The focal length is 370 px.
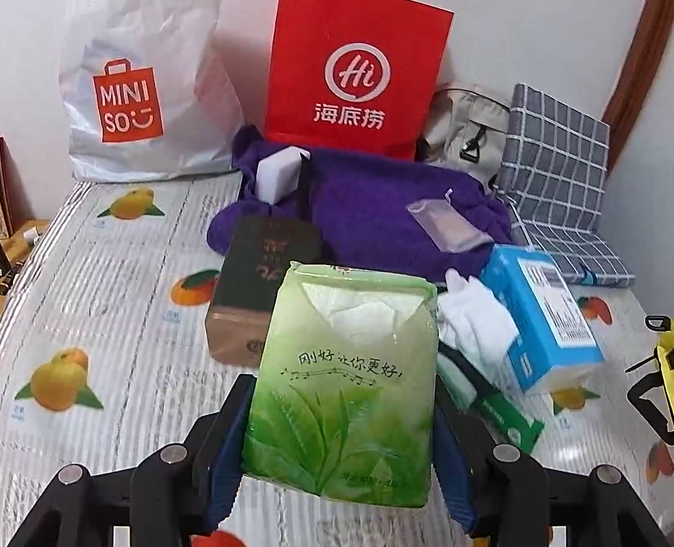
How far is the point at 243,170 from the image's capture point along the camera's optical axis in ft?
1.362

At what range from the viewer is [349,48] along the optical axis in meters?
0.404

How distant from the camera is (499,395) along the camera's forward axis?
28.7 cm

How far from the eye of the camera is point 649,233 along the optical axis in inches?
21.82

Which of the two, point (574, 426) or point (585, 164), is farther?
point (585, 164)

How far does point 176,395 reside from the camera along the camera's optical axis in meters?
0.254

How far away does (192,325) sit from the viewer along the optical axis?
0.303 m

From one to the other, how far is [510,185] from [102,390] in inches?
21.83

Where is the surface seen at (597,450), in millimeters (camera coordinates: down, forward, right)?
(178, 271, 268)

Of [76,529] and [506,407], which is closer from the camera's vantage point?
[76,529]

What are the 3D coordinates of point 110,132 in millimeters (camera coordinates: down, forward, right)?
(-173, 355, -271)

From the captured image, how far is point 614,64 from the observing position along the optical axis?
1.710 ft

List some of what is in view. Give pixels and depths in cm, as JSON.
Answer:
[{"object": "grey checked cushion", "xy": [554, 162], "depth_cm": 48.5}, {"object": "fruit-printed bed", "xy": [108, 294], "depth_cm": 30.4}, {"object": "white Miniso bag", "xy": [138, 68], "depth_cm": 30.1}, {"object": "purple towel", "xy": [375, 211], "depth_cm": 46.8}, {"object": "green tissue pack", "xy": [346, 383], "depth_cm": 9.8}, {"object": "dark brown box", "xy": [262, 281], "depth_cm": 27.0}]

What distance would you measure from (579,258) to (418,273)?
298 millimetres

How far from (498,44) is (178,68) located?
1.737 ft

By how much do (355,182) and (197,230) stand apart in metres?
0.235

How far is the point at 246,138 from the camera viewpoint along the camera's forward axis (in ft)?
1.550

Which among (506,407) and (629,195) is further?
(629,195)
